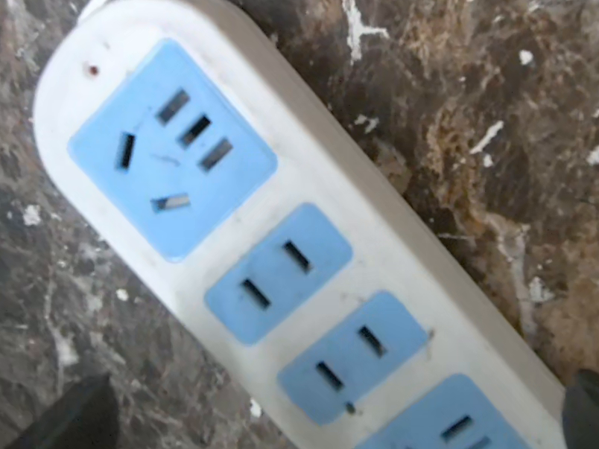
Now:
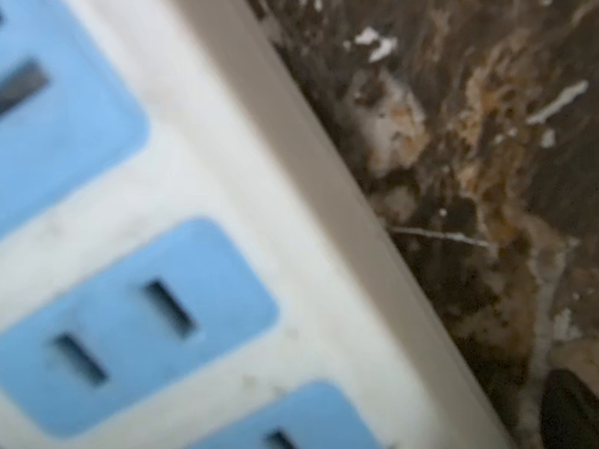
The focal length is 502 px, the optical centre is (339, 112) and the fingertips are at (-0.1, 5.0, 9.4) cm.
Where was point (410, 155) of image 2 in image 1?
[402, 186]
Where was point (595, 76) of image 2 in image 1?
[506, 117]
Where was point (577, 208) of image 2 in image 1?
[520, 203]
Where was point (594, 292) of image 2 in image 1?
[552, 262]
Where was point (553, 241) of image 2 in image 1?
[511, 229]
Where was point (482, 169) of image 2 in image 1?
[450, 187]
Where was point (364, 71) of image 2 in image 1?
[364, 139]
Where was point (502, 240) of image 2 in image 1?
[476, 233]
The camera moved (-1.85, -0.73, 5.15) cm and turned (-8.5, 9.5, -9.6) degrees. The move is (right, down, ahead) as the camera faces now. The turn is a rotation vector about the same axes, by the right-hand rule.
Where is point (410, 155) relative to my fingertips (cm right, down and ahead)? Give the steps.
Same point in image 1: (402, 186)
Lens distortion: small
Without the rotation = (402, 186) rotated by (8.5, -9.5, 9.6) degrees = (312, 113)
Shift in x = 312 − 410 = -98 px
Pixels from centre = 312 − 339 = -27 px
Depth = (focal length × move right − pixels from centre × move ahead) ÷ shift = (502 × (-1.85) − (-27) × 5.15) ÷ (-98) = (-928.7 − (-139.05)) ÷ (-98) = -789.65 ÷ (-98) = 8.1 cm
Right of the camera = (x − centre x) × depth ÷ focal length = (410 − 339) × 8.1 ÷ 502 = 1.1 cm
Down from the camera = (y − centre y) × depth ÷ focal length = (155 − 112) × 8.1 ÷ 502 = 0.7 cm
From the fingertips = (right, down, depth) − fingertips = (1.1, 0.7, 8.1) − (-0.1, 5.0, 9.4) = (1.2, -4.3, -1.3) cm
Between the fingers? no
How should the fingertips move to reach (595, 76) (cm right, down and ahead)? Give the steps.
Same point in image 1: (506, 117)
Lens distortion: small
Without the rotation = (506, 117) rotated by (8.5, -9.5, 9.6) degrees = (422, 64)
Shift in x = 422 − 595 = -173 px
Pixels from centre = 422 − 339 = 83 px
Depth = (focal length × move right − pixels from centre × move ahead) ÷ shift = (502 × (-1.85) − 83 × 5.15) ÷ (-173) = (-928.7 − 427.45) ÷ (-173) = -1356.15 ÷ (-173) = 7.8 cm
Right of the camera = (x − centre x) × depth ÷ focal length = (595 − 339) × 7.8 ÷ 502 = 4.0 cm
Down from the camera = (y − centre y) × depth ÷ focal length = (76 − 112) × 7.8 ÷ 502 = -0.6 cm
From the fingertips = (right, down, depth) − fingertips = (4.0, -0.6, 7.8) − (-0.1, 5.0, 9.4) = (4.1, -5.6, -1.6) cm
Between the fingers? no
